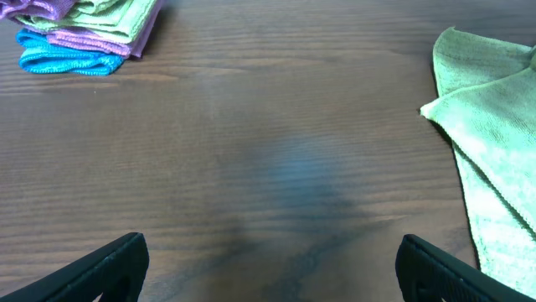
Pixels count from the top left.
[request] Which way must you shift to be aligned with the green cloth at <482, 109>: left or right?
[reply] Right, that's it.
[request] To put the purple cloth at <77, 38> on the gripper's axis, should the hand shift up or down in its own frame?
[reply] It's up.
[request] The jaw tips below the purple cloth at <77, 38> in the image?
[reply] Yes.
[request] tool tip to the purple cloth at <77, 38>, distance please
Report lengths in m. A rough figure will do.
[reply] 0.28 meters in a straight line.
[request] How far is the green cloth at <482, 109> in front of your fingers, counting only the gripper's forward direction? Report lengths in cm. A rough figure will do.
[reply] 18 centimeters forward.
